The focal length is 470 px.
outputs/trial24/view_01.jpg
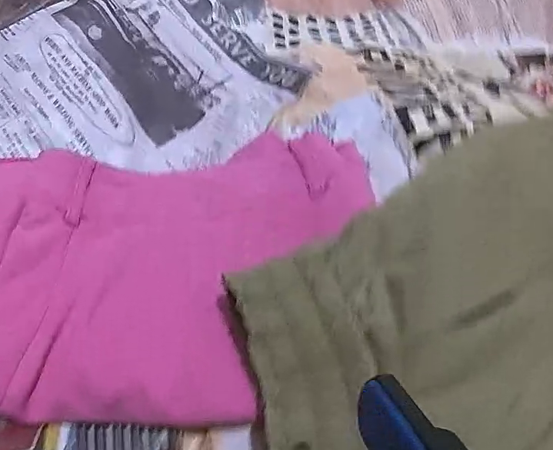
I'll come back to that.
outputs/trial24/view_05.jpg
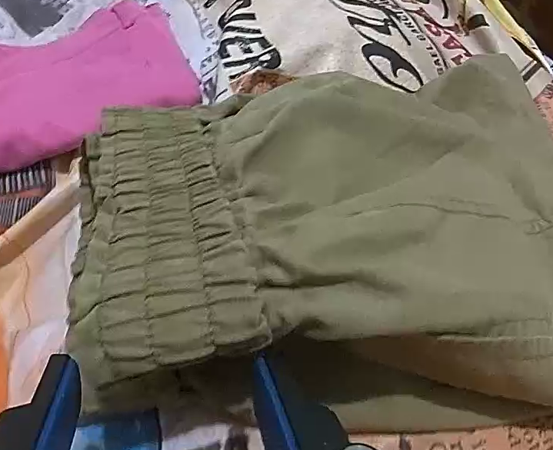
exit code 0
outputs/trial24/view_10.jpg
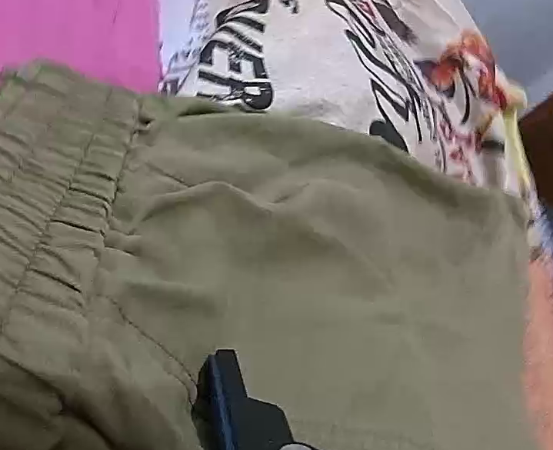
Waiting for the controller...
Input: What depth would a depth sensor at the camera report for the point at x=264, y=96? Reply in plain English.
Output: About 0.24 m.
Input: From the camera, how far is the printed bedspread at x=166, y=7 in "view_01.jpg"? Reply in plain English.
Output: Close to 0.39 m.
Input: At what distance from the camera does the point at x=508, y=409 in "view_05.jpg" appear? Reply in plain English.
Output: Maybe 0.15 m.
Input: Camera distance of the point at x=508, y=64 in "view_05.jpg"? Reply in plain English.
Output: 0.40 m, roughly.
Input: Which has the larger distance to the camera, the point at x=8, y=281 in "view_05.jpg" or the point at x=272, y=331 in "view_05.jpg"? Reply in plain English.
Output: The point at x=8, y=281 in "view_05.jpg" sits farther back.
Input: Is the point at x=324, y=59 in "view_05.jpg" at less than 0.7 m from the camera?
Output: Yes
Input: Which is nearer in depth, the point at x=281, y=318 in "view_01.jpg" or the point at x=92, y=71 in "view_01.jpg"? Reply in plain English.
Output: Looks like the point at x=281, y=318 in "view_01.jpg".
